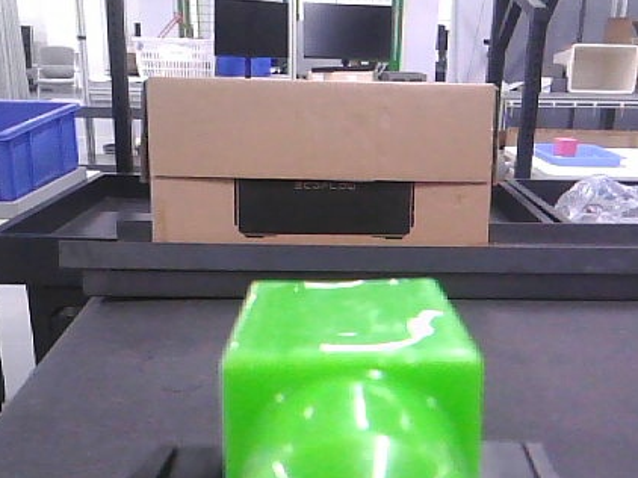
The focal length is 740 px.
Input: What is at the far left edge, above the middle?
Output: A blue plastic bin
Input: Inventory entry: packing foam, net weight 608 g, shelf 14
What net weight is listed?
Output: 608 g
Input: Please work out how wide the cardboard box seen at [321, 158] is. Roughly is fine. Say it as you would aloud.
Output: Eight inches
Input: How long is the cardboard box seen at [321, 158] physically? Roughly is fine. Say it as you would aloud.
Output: Seventeen inches
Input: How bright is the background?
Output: Very bright, partly washed out
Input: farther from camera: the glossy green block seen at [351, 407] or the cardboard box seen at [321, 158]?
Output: The cardboard box
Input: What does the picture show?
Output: A shiny green block is close to the camera over a dark surface, with a large cardboard box, bins and monitors behind it in a bright room.
